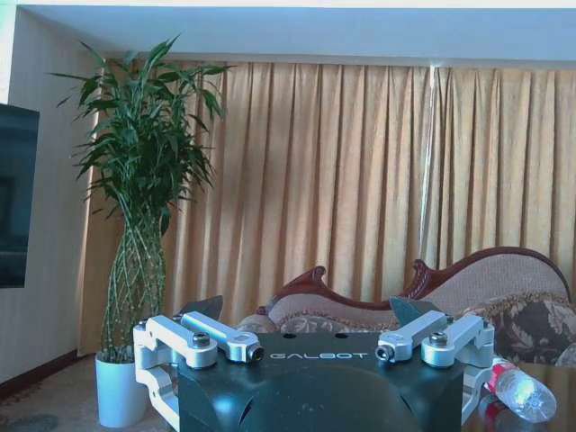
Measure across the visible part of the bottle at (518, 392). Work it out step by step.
Actual span ≈ 6.2 cm
Edges: (509, 408), (530, 376)
Span in the image = sqrt((530 - 509)^2 + (408 - 376)^2) = 38 px
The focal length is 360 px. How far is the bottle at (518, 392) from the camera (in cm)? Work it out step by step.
Distance = focal length * actual span / span in the image = 360 * 6.2 / 38 = 58.7 cm
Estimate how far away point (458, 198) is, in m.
2.541
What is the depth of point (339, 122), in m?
2.629
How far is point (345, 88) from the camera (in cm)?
263.3
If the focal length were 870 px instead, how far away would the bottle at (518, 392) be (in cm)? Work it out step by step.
Distance = focal length * actual span / span in the image = 870 * 6.2 / 38 = 141.9 cm
